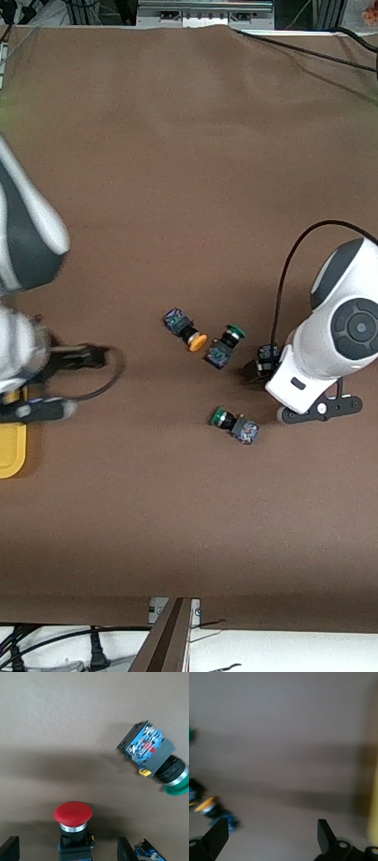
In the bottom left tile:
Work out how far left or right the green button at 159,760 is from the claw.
8.7 centimeters right.

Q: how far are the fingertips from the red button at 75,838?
0.8 centimeters.

